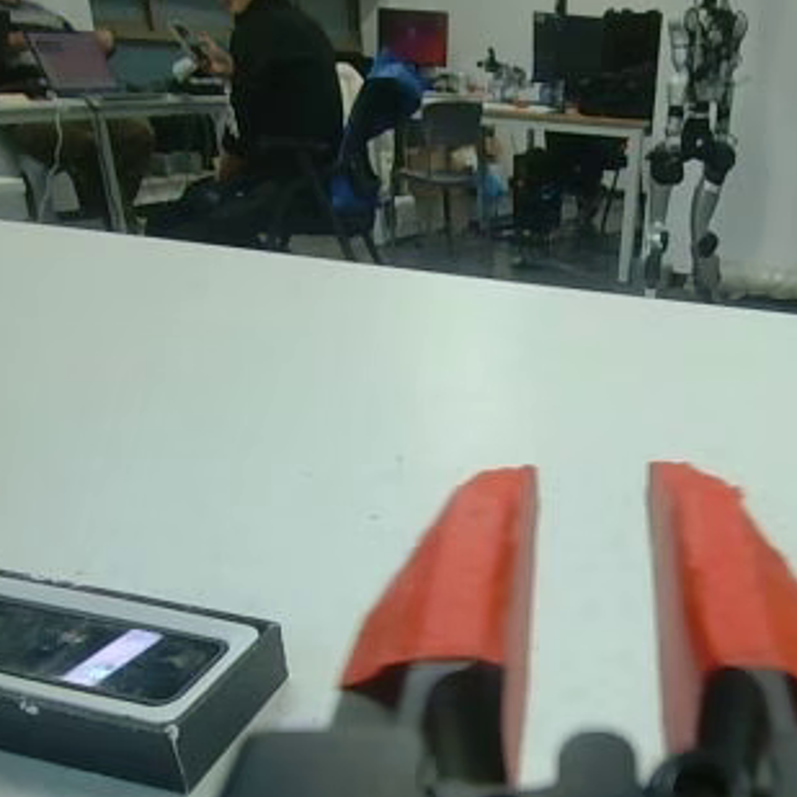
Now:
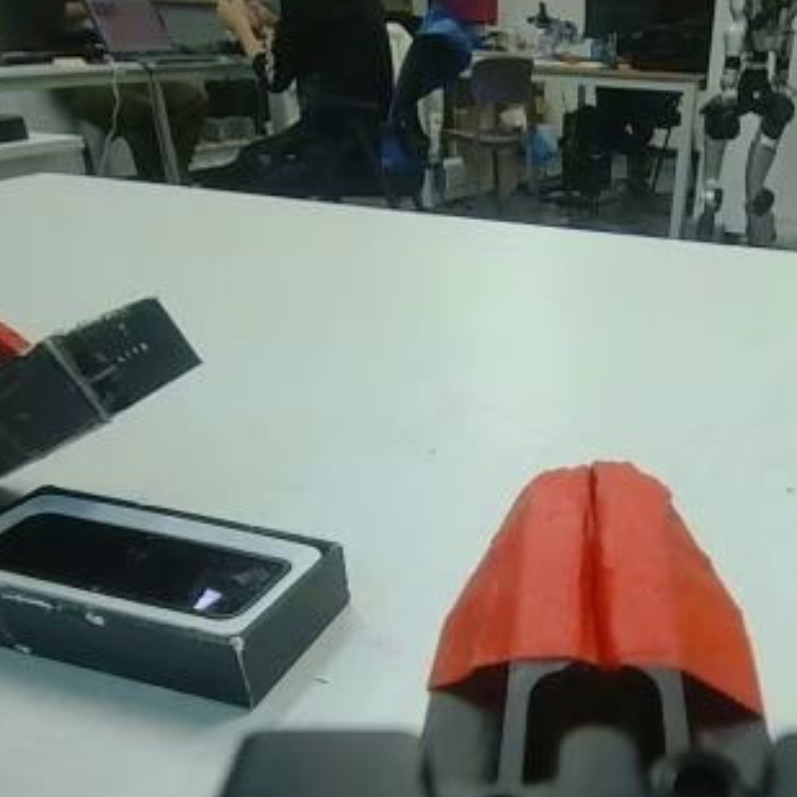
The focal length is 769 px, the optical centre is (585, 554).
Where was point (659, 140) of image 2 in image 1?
[607, 181]
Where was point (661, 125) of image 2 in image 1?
[609, 167]
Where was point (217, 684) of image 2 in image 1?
[153, 771]
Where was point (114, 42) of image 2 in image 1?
[58, 78]
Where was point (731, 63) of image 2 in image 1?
[674, 112]
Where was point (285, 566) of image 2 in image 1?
[222, 647]
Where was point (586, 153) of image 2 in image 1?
[537, 193]
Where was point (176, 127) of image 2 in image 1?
[121, 164]
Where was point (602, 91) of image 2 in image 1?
[551, 135]
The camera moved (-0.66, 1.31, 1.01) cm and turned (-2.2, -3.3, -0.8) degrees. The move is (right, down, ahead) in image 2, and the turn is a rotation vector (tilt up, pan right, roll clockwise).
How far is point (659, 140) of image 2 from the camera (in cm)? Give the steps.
Same point in image 1: (607, 181)
Lens distortion: small
With the camera's turn undone = (607, 181) rotated by (2.2, 3.3, 0.8) degrees = (658, 143)
Disparity in y = 143 − 140 = 3 px, too small to triangulate
Depth by eye ≈ 338.0 cm
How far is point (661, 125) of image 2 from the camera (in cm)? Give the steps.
Same point in image 1: (609, 167)
Lens distortion: small
With the camera's turn undone = (609, 167) rotated by (2.2, 3.3, 0.8) degrees = (660, 128)
Disparity in y = 128 − 125 = 3 px, too small to triangulate
Depth by eye ≈ 328.9 cm
